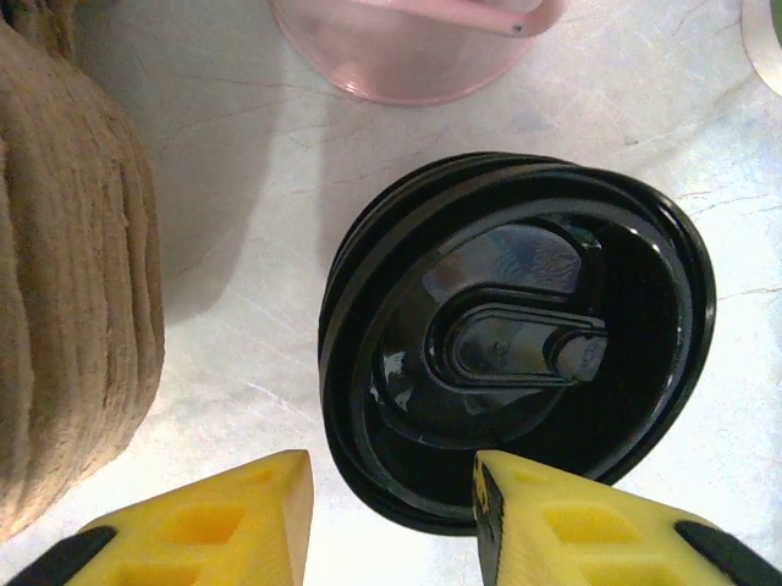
Check the wrist cam and decide if the hand goes up or down to aim at the stacked brown pulp cup carriers located at [67, 269]. -> up
Horizontal alignment with the stacked brown pulp cup carriers located at [67, 269] requires moving which way, left or right? -> left
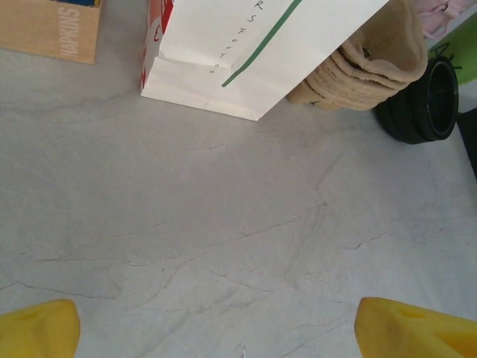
Check the wrist cam and decide if the hand goes up or down to aim at the white paper bag located at [251, 49]. -> up
Horizontal alignment with the white paper bag located at [251, 49] requires moving which way, left or right? -> right
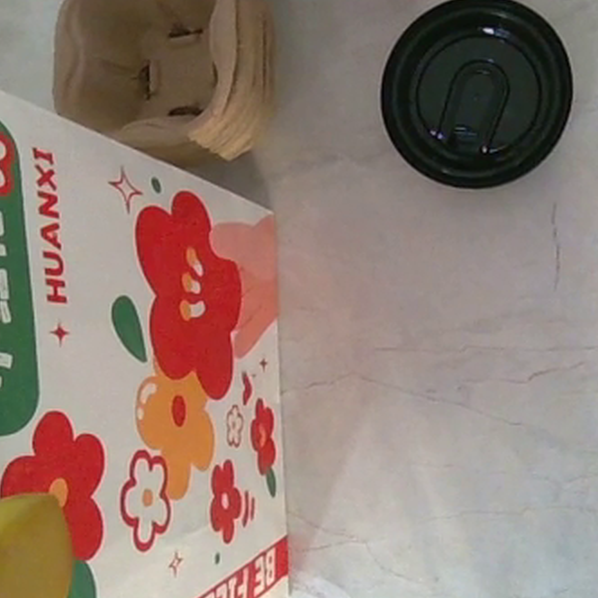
Horizontal alignment with the loose black lid located at [476, 90] requires moving which way, left or right? -> right
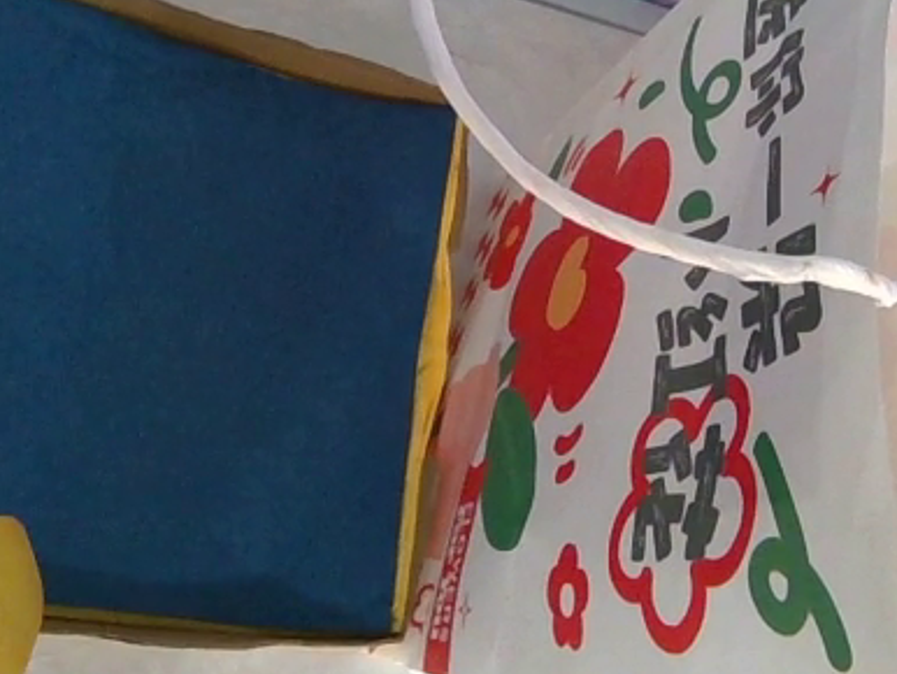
Horizontal alignment with the printed bag located at [684, 426] requires moving which way, left or right? -> right
